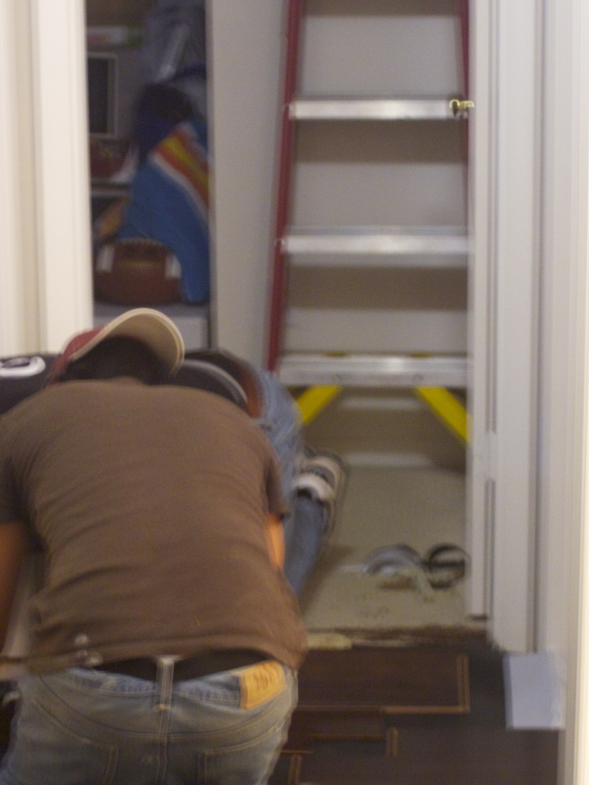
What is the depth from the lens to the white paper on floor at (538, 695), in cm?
275.8
